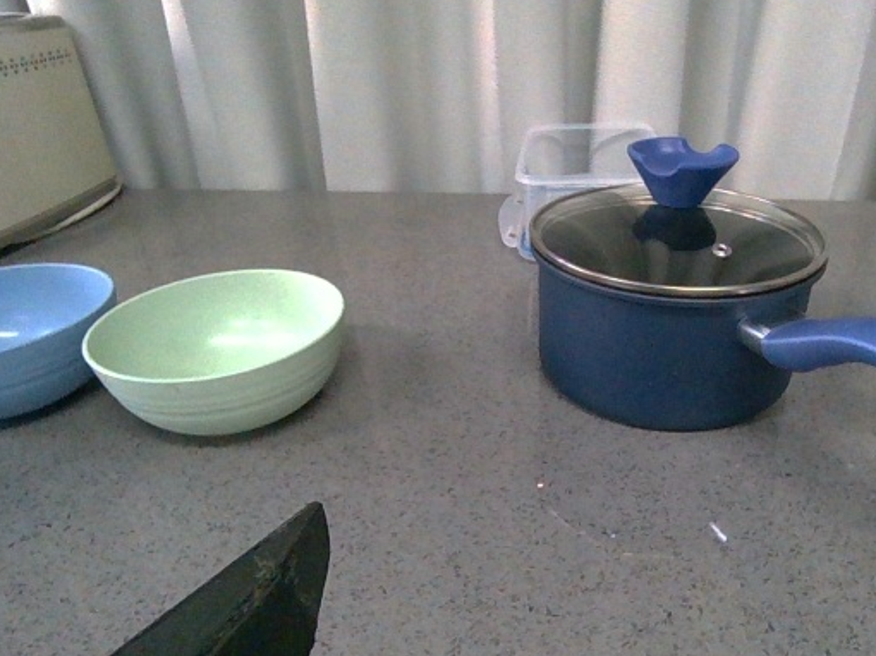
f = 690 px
Operator: In 3D, how far are the fingertips from the green bowl (cm)? Don't guess: give n/a if it isn't shown.
Robot: I estimate 40.1cm.
